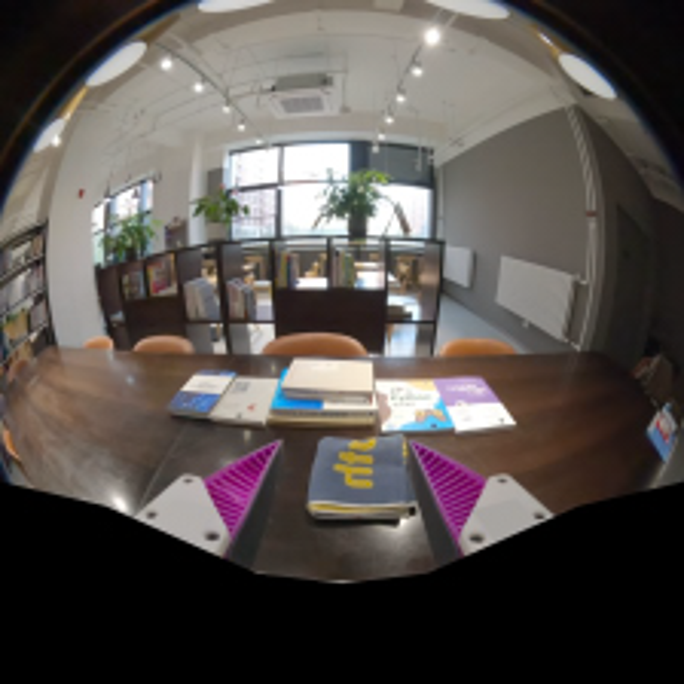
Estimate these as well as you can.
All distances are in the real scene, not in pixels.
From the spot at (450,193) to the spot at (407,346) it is 12.3 feet.
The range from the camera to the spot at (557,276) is 6.6 feet.
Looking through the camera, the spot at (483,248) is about 12.1 feet away.
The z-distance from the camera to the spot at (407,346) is 10.1 feet.
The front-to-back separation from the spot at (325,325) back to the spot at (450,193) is 9.3 feet.
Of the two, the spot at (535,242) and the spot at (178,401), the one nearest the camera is the spot at (178,401).
